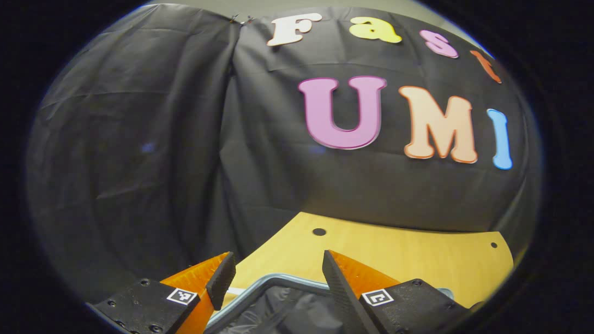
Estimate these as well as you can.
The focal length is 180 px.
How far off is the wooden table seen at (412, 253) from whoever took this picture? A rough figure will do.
0.41 m

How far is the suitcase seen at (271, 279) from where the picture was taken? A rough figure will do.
0.30 m

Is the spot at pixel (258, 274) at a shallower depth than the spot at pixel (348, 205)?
yep

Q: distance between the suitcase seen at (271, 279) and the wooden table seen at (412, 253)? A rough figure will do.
0.45 m

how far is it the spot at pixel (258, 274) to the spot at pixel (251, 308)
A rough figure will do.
0.14 m

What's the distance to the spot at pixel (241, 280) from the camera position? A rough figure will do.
0.33 m

